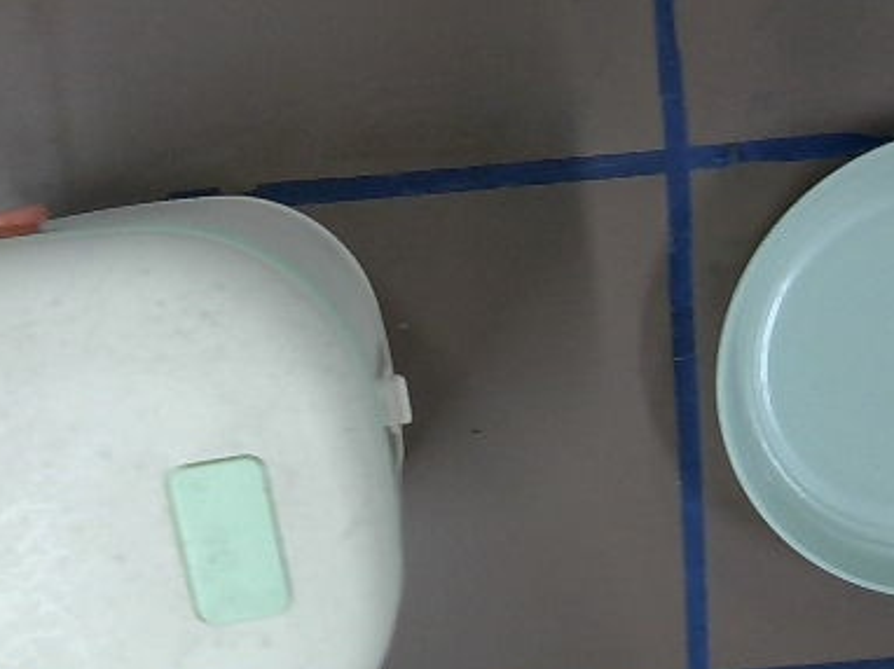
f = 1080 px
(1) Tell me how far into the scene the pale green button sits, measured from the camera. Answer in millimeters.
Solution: 283 mm.
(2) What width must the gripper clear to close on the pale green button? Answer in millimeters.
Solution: 25 mm.
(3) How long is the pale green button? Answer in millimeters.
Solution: 45 mm.
